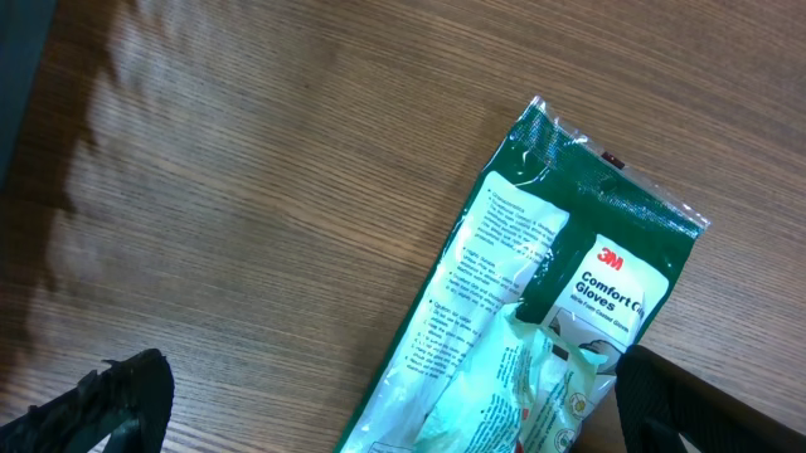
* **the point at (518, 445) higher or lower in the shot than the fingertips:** lower
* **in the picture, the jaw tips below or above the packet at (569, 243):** below
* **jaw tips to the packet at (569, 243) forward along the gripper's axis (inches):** 5
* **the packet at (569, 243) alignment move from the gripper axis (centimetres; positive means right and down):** (9, 4)
